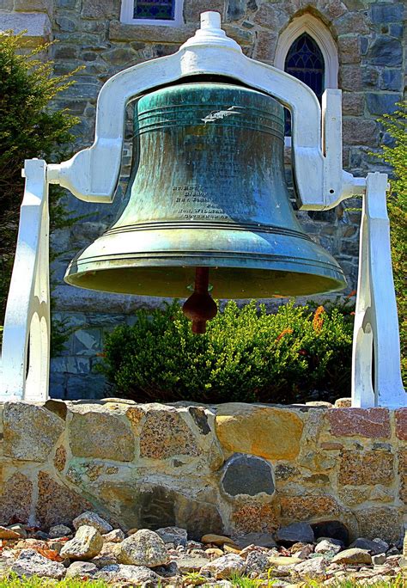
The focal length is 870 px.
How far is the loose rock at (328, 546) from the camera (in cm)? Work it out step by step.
Edge pixels: (315, 545), (342, 547)
Actual span ≈ 10.4 cm
Span in the image = √((342 − 315)² + (547 − 545)²) = 27 px
Distance from the camera = focal length × actual span / span in the image = 870 × 10.4 / 27 = 335.1 cm
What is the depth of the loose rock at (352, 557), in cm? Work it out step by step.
Edge pixels: (333, 557), (371, 557)
Actual span ≈ 14.3 cm
Span in the image = 371 − 333 = 38 px
Distance from the camera = focal length × actual span / span in the image = 870 × 14.3 / 38 = 327.4 cm
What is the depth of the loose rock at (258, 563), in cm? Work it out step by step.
Edge pixels: (245, 562), (268, 562)
Actual span ≈ 8.5 cm
Span in the image = 268 − 245 = 23 px
Distance from the camera = focal length × actual span / span in the image = 870 × 8.5 / 23 = 321.5 cm
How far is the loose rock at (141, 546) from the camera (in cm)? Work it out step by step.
Edge pixels: (114, 552), (167, 552)
Actual span ≈ 18.7 cm
Span in the image = 167 − 114 = 53 px
Distance from the camera = focal length × actual span / span in the image = 870 × 18.7 / 53 = 307.0 cm
